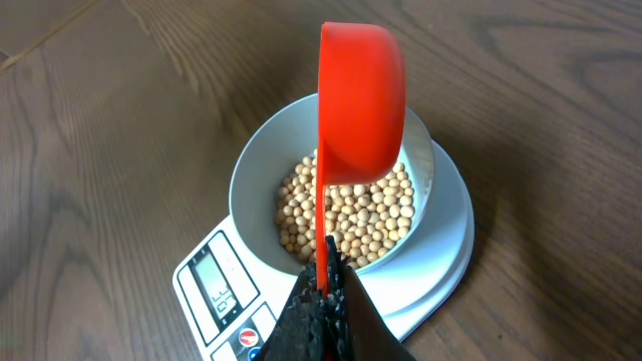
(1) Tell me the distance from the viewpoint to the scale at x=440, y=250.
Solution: Approx. 0.185 m.
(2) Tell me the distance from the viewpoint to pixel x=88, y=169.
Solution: Approx. 0.403 m.
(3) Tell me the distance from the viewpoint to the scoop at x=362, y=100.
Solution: Approx. 0.116 m.
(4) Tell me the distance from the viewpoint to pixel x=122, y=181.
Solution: Approx. 0.370 m.
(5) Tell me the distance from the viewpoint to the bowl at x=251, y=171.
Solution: Approx. 0.210 m.
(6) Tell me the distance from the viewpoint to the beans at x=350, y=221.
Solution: Approx. 0.205 m.
